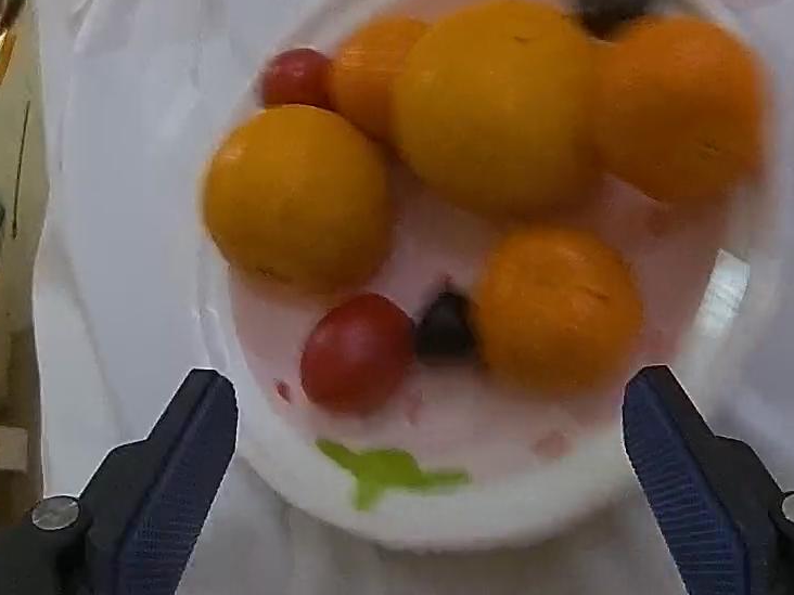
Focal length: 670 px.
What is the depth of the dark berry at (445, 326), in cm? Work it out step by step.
Physical size ≈ 2.0 cm
Edges: (445, 289), (445, 361)
Size in pixels = 361 - 289 = 72 px
Depth = focal length · physical size / size in pixels = 670 · 2.0 / 72 = 18.6 cm
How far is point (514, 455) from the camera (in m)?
0.170
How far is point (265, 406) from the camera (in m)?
0.205
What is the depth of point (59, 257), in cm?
28.3
